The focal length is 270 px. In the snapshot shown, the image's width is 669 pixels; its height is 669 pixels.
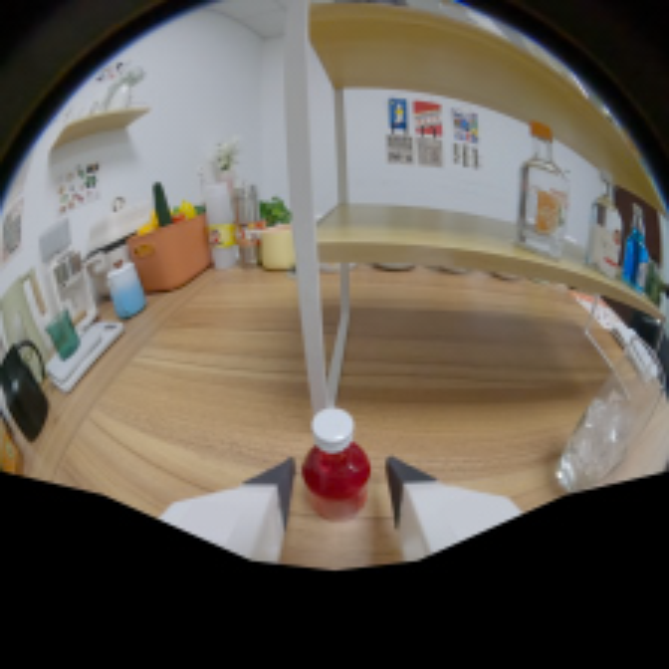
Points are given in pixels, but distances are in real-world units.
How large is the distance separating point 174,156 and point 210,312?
3.088 ft

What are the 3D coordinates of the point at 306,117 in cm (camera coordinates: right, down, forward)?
(-1.3, -9.8, 8.5)

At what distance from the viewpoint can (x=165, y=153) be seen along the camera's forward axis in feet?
2.242

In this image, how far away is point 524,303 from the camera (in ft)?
1.348

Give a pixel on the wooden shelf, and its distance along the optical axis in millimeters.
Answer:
(449, 243), 120 millimeters

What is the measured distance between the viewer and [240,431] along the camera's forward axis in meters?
0.214

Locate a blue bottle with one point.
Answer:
(640, 246)

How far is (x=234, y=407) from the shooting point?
0.238 meters

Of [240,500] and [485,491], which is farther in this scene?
[485,491]

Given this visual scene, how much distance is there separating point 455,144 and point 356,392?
1978mm

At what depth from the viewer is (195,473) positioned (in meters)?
0.173

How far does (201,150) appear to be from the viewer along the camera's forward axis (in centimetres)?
91.2

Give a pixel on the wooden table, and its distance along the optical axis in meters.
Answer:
(195, 389), 0.257 meters

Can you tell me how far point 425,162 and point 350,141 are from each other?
0.545 metres

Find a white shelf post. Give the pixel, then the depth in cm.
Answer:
[306,255], 12.5 cm

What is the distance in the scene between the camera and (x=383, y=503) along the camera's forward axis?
6.18 inches

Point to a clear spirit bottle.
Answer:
[545,201]

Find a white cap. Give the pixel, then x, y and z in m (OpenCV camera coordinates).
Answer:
[333,428], at (-0.001, 0.039, 0.104)

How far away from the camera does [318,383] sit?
176 mm

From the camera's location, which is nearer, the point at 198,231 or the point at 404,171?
the point at 198,231

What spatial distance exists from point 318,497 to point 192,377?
0.222 m

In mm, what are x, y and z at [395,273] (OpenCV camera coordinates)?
(127, -132, 525)

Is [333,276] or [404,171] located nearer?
[333,276]
